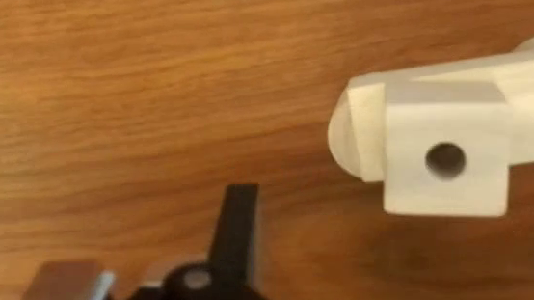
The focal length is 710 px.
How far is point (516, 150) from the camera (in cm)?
19.7
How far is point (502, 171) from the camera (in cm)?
19.5
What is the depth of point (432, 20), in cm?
23.3
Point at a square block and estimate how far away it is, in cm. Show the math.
Pixel: (445, 117)
Endpoints: (447, 214), (449, 82)
Size in the image = sqrt((449 - 447)^2 + (214 - 82)^2) = 132 px
Actual size: about 3.8 cm
Depth = focal length * actual size / size in the image = 710 * 3.8 / 132 = 20.4 cm
